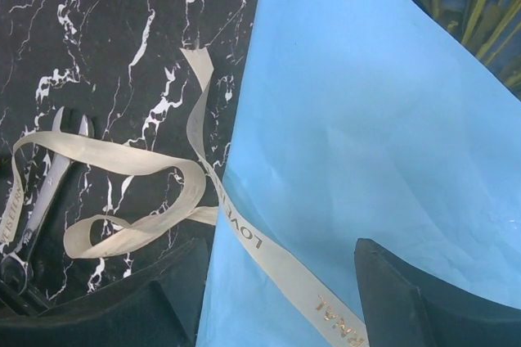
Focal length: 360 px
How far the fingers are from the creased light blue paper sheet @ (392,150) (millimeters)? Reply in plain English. Straight-line range from the fingertips to the creased light blue paper sheet @ (392,150): 82 millimetres.
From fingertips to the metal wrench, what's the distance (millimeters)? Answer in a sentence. The metal wrench lies roughly 368 millimetres from the fingertips.
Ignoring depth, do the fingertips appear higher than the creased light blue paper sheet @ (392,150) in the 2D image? No.
